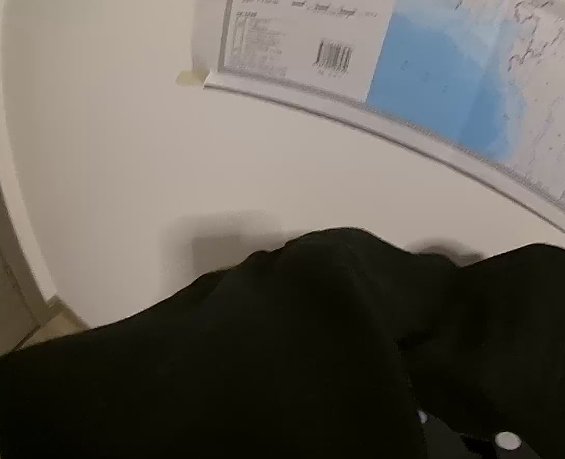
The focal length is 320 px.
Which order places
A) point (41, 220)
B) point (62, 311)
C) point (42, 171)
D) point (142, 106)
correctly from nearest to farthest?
point (142, 106), point (42, 171), point (41, 220), point (62, 311)

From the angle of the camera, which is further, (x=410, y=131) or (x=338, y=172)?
(x=338, y=172)

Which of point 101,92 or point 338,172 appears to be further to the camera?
point 101,92

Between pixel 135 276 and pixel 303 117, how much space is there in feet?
1.309

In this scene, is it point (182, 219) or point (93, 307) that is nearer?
point (182, 219)

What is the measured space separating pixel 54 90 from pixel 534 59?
57.8 centimetres

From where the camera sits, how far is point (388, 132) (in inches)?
8.25

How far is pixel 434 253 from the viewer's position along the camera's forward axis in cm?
22.7

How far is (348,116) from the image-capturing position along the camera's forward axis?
218 millimetres

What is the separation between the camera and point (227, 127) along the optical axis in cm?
27.1

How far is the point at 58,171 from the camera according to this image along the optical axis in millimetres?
478

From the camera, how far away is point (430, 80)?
0.178 metres

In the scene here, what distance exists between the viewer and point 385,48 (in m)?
0.182

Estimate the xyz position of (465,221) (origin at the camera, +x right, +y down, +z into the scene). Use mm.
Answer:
(132, -9, 208)

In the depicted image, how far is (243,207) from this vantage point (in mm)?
306

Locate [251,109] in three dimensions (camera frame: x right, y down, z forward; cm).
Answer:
(-2.6, -10.0, 25.2)

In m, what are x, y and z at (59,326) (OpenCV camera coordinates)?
(-0.787, 0.302, 0.884)

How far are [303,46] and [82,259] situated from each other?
619mm

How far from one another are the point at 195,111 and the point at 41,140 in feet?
1.383

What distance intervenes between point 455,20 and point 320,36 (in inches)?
3.69

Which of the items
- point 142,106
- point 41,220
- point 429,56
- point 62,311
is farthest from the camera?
point 62,311

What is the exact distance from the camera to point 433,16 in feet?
0.512

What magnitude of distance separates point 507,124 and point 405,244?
0.124 metres
